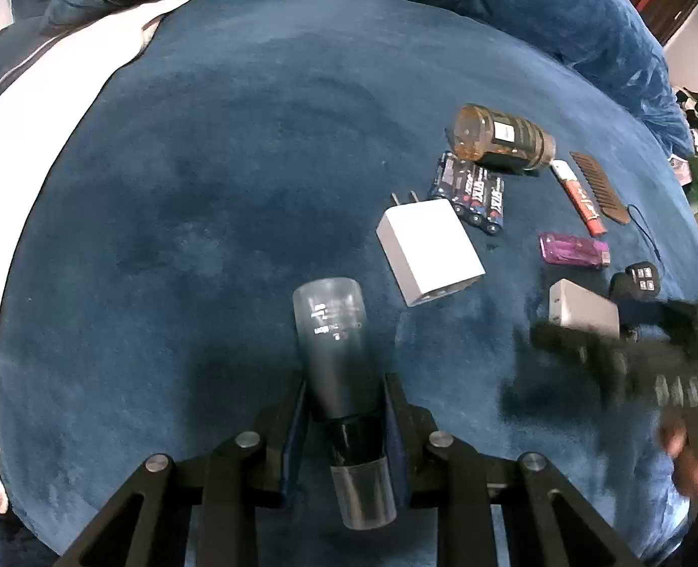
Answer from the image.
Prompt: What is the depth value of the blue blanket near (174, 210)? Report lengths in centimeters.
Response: The depth is 15.5 centimeters.

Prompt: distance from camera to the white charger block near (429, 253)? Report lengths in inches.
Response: 5.7 inches, roughly.

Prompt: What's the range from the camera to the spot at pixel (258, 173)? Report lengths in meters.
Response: Its depth is about 0.172 meters.

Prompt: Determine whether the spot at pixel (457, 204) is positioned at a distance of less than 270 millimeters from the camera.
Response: Yep

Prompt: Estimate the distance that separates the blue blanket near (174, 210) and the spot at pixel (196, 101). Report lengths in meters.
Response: I'd say 0.114 meters.

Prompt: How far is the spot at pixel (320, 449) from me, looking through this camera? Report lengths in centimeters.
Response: The depth is 12.1 centimeters.

